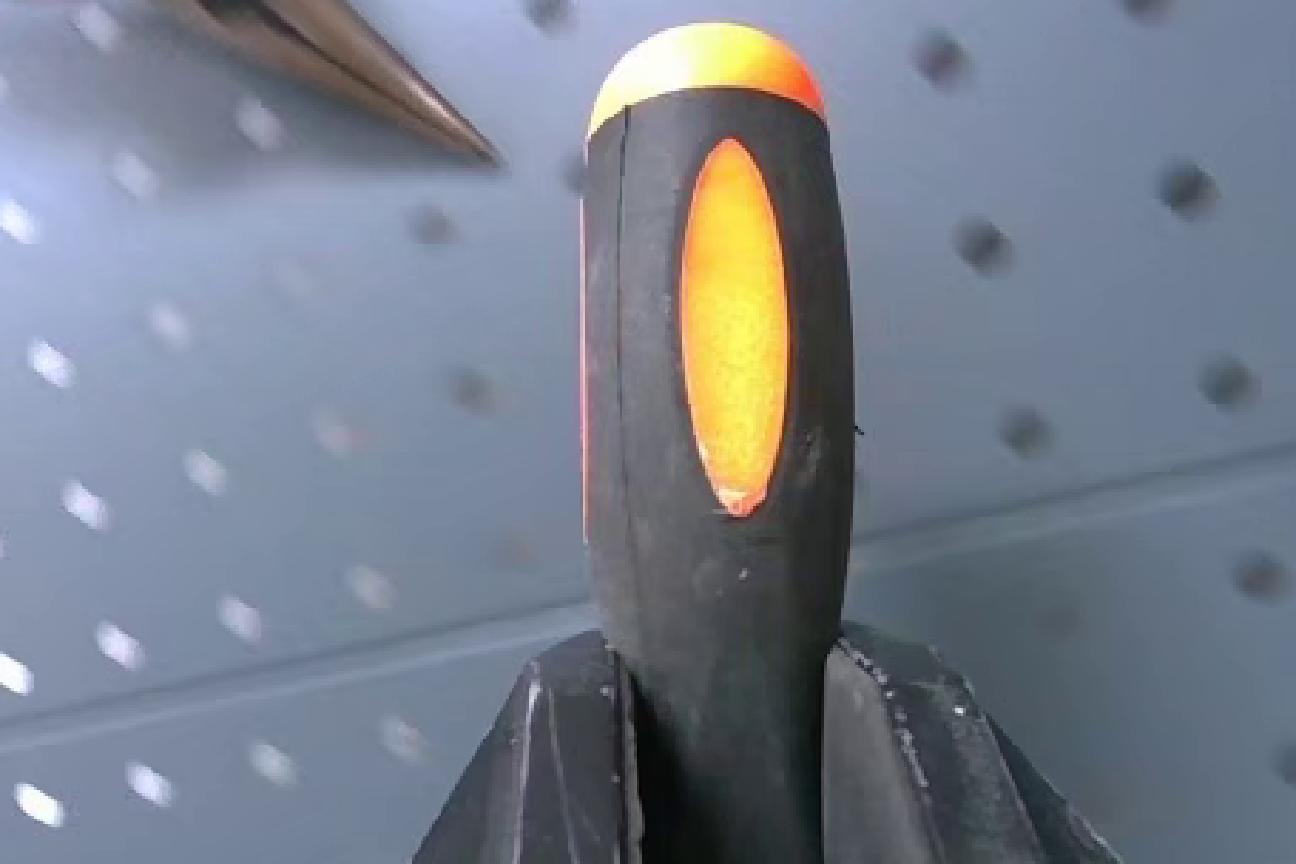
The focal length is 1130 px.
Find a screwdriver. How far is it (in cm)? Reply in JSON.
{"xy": [726, 450], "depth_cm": 8.7}
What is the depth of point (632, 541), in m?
0.088
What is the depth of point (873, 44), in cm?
14.1
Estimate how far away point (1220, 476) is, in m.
0.138
